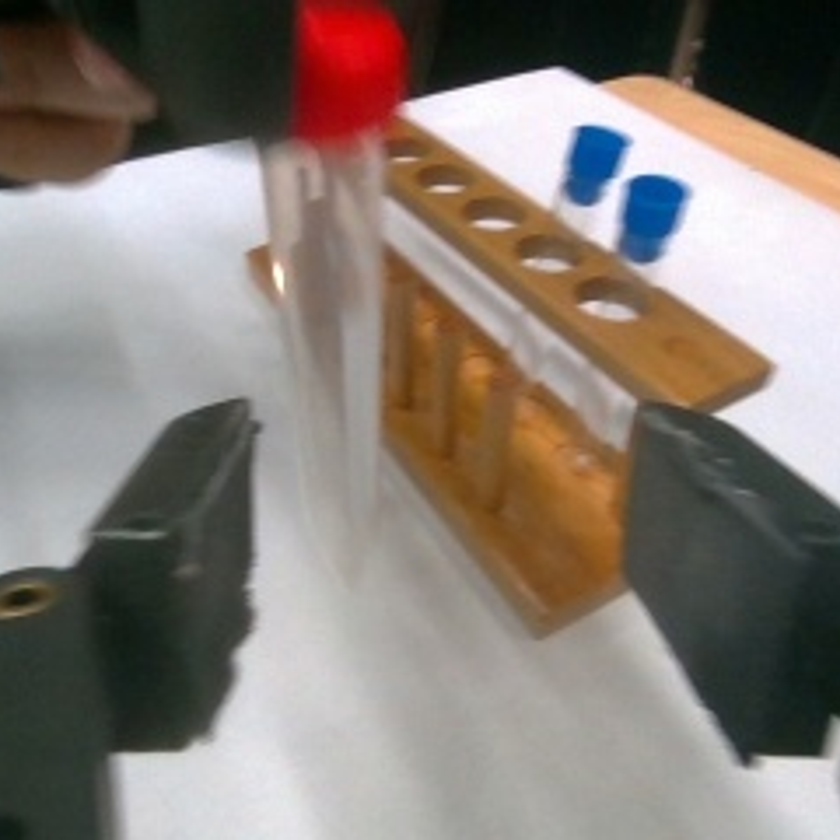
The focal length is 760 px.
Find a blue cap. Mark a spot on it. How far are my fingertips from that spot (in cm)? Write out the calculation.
Where the fingertips would meet: pixel (425, 477), depth ~ 11.2 cm
Blue cap: pixel (659, 194), depth ~ 20.0 cm
Ahead = object depth - fingertip depth = 20.0 - 11.2 = 8.8 cm
Right of the fingertips ~ 6.9 cm
Down from the fingertips ~ -6.8 cm
Distance = sqrt(ahead**2 + right**2 + down**2) = sqrt(8.8**2 + 6.9**2 + (-6.8)**2) = 13.1 cm
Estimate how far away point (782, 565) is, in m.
0.069
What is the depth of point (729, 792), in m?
0.206
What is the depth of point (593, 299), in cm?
23.8
